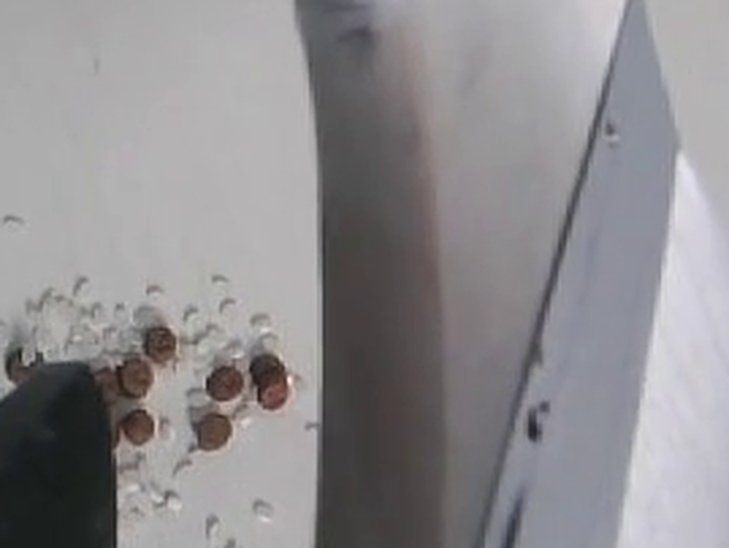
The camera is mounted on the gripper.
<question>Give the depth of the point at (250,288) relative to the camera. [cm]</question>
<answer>About 31.8 centimeters.</answer>
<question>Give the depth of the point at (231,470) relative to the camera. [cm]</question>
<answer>About 30.2 centimeters.</answer>
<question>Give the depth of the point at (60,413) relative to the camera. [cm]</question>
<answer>About 11.3 centimeters.</answer>
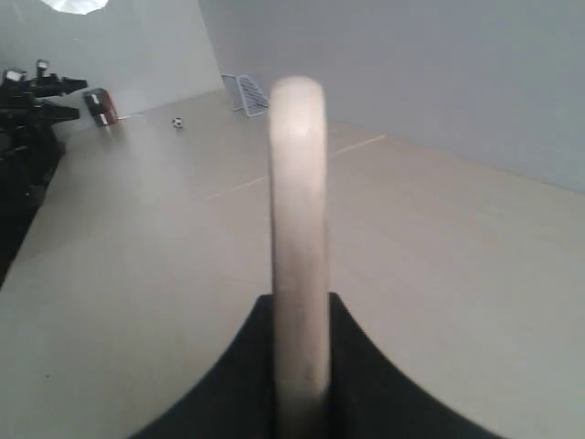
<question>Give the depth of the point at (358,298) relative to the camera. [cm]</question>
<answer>About 44.5 centimeters.</answer>
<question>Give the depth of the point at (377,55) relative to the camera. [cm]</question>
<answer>About 82.5 centimeters.</answer>
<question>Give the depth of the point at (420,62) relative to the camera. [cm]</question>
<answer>About 72.0 centimeters.</answer>
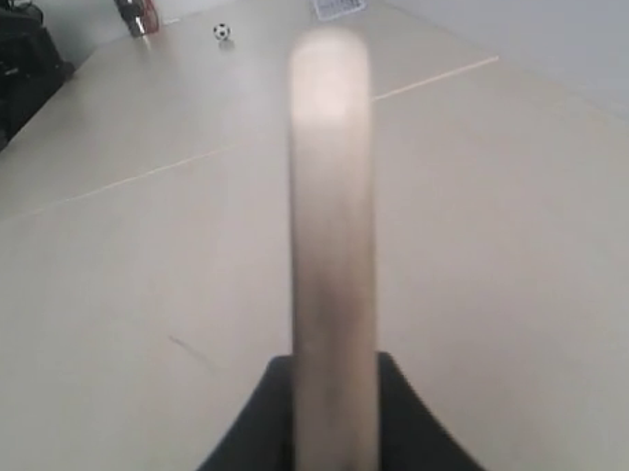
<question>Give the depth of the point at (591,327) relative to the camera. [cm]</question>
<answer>About 33.1 centimeters.</answer>
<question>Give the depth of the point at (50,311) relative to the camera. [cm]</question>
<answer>About 52.5 centimeters.</answer>
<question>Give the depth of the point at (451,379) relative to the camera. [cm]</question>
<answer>About 32.7 centimeters.</answer>
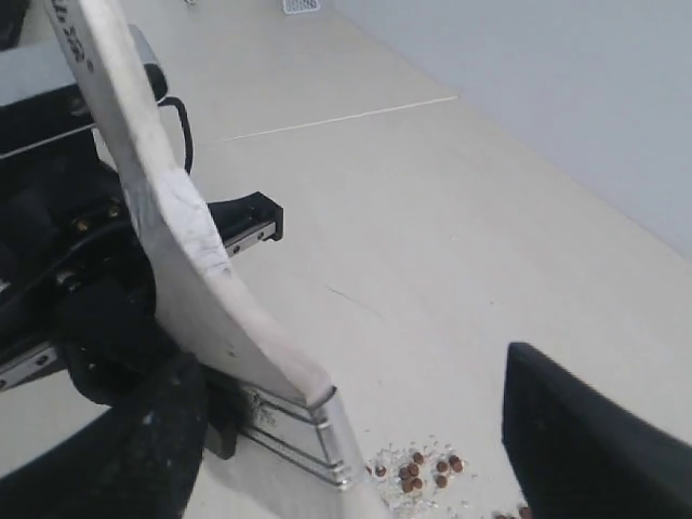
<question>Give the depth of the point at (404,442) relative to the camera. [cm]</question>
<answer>About 39.9 centimeters.</answer>
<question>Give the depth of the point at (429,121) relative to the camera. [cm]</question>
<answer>About 80.2 centimeters.</answer>
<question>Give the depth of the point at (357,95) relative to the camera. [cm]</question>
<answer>About 87.6 centimeters.</answer>
